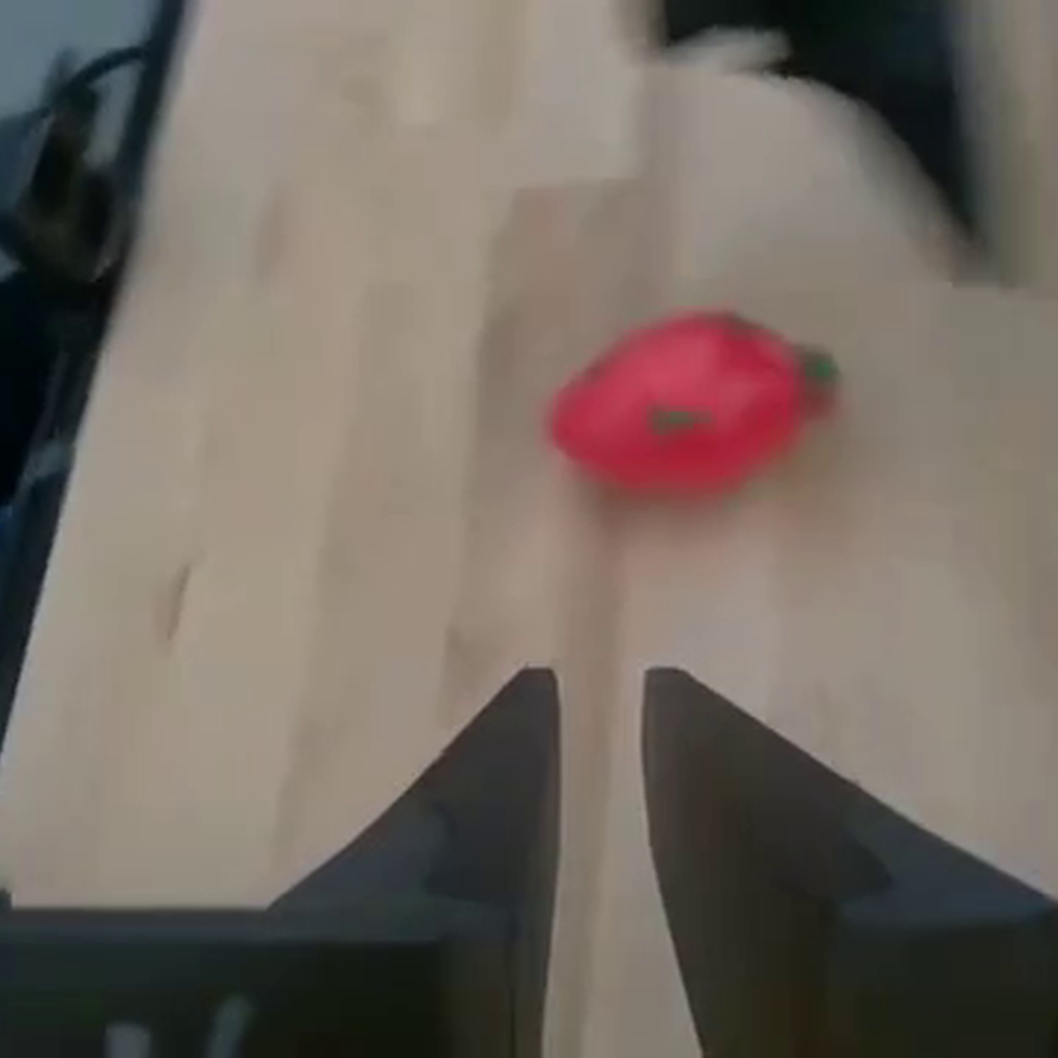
Q: Hey, how wide's the red strawberry-like toy at (695, 398) (inches)? Leave out the unit.
A: 2.3
